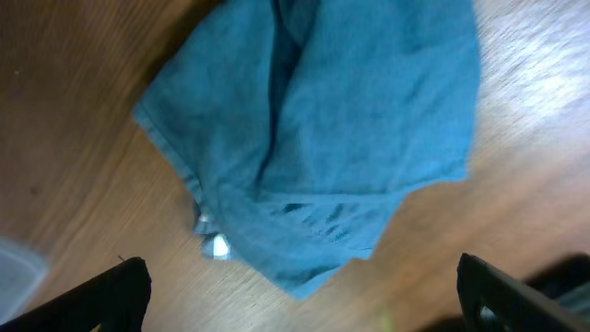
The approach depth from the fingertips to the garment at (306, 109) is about 7.1 centimetres.
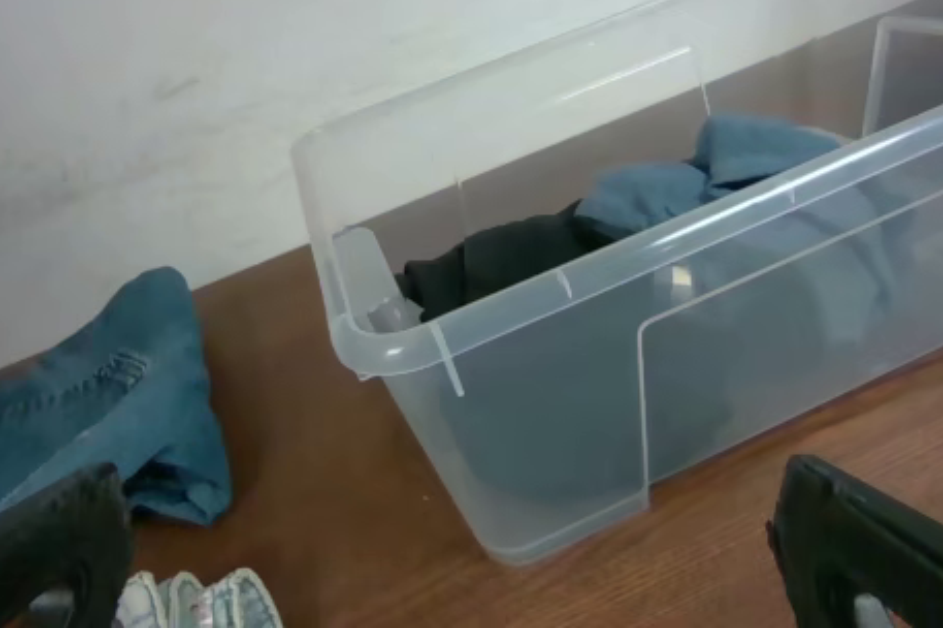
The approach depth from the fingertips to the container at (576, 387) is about 11.9 centimetres.
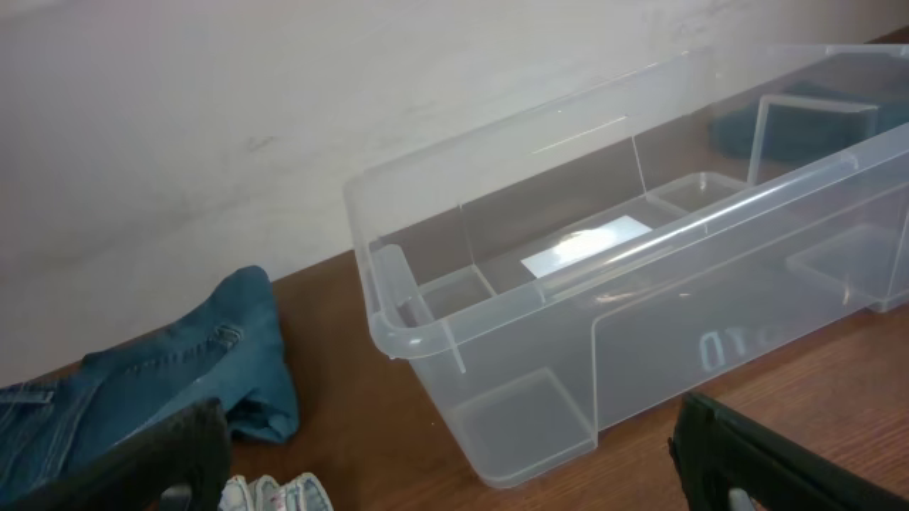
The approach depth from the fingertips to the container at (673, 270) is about 14.2 centimetres.
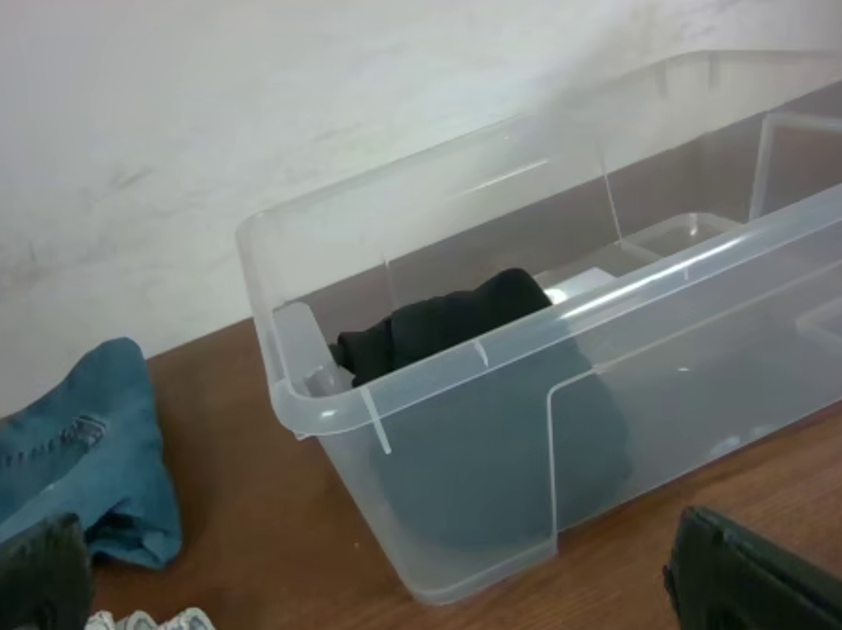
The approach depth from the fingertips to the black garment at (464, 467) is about 11.6 centimetres.
